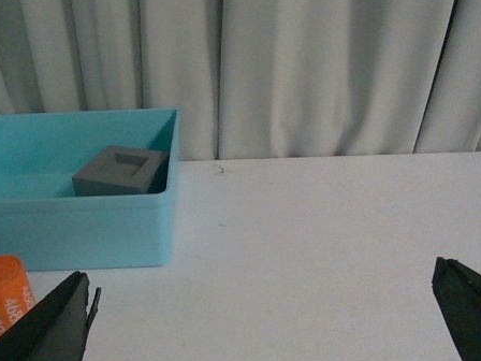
### Is the cylinder seen at column 1, row 292 less than 49 cm from the gripper's fingertips?
Yes.

